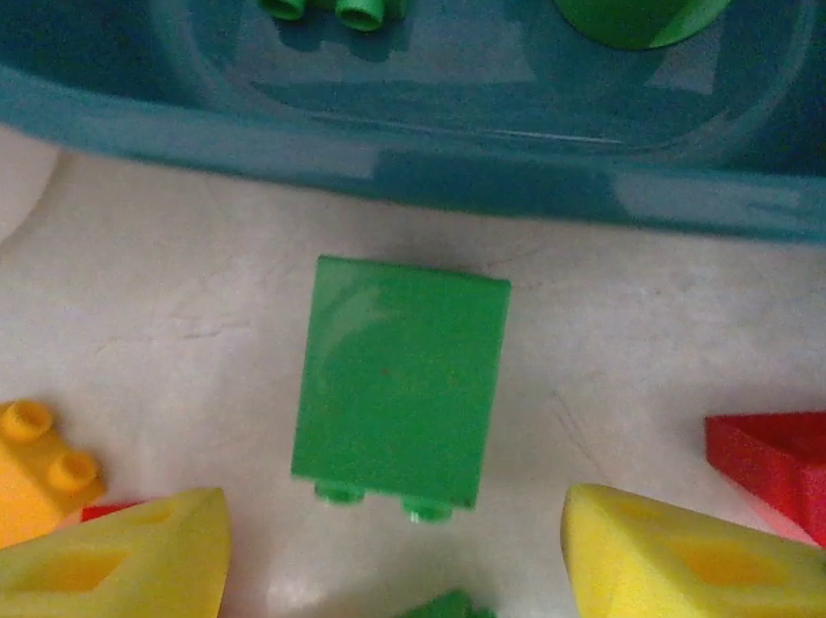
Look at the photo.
1. Distance from the end of the fingers to the yellow brick @ [22, 480], please. No need to be exact.
Straight-line range from the fingertips to the yellow brick @ [22, 480]: 83 millimetres.
2. Gripper needs to face the red plastic brick @ [769, 453]. What's the shift across and up/down? No need to be exact.
Depth aside, aligning with the red plastic brick @ [769, 453] needs a move of 64 millimetres to the right and 12 millimetres up.
3. whats the distance to the small green plastic brick @ [406, 339] from the gripper fingers
No need to be exact.
The distance separating the small green plastic brick @ [406, 339] from the fingertips is 32 millimetres.
4. If the hand keeps moving straight where it points, how far until the fingertips are level with the dark teal plastic tub @ [478, 105]? No need to be exact.
Along where the gripper points, the separation between its tips and the dark teal plastic tub @ [478, 105] is 49 millimetres.
